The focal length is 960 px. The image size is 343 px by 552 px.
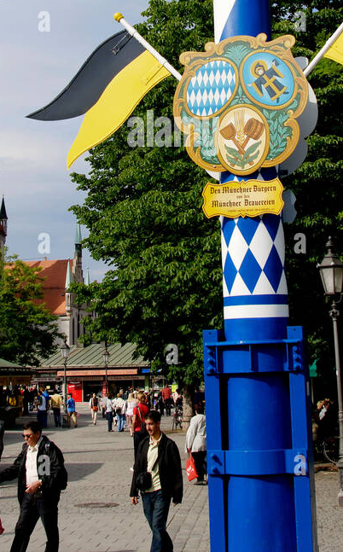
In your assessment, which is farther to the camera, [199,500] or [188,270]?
[188,270]

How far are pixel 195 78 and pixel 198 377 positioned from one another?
16893mm

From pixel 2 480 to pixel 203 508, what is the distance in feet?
17.9

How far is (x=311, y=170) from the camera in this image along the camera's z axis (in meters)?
19.2

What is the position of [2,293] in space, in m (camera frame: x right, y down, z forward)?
(-10.96, 1.07, 63.18)

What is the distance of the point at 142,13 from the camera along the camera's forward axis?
26.9 m

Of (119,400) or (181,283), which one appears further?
(119,400)

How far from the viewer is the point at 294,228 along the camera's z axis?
67.2 ft

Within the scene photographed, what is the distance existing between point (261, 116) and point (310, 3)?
50.4 ft

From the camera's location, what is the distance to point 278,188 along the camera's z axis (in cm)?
745

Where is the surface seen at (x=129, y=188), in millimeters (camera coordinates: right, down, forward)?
(-1332, -2770, 30270)

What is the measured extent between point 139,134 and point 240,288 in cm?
340

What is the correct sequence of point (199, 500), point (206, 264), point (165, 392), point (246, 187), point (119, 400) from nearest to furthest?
point (246, 187), point (199, 500), point (206, 264), point (119, 400), point (165, 392)

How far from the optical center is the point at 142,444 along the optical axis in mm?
10947

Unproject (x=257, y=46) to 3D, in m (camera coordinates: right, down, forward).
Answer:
(0.67, -1.80, 7.43)

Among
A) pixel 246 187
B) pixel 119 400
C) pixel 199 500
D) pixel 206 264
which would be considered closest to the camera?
pixel 246 187

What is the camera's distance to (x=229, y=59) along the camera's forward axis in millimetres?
7469

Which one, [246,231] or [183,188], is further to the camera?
[183,188]

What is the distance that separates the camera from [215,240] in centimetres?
2066

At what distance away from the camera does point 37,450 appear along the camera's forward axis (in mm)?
10613

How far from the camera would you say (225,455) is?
24.7 feet

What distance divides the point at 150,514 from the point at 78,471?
13161 millimetres

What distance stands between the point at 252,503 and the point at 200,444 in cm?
1012
